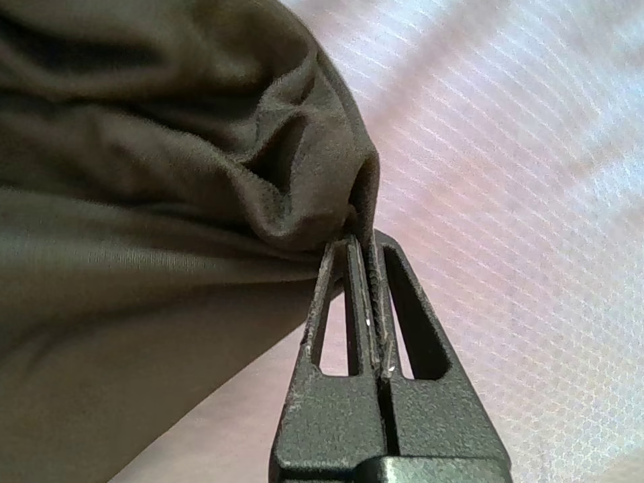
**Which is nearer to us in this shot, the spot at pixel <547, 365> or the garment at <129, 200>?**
The garment at <129, 200>.

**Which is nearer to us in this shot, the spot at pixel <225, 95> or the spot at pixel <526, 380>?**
The spot at pixel <225, 95>.

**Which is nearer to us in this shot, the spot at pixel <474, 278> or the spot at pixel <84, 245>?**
The spot at pixel <84, 245>.

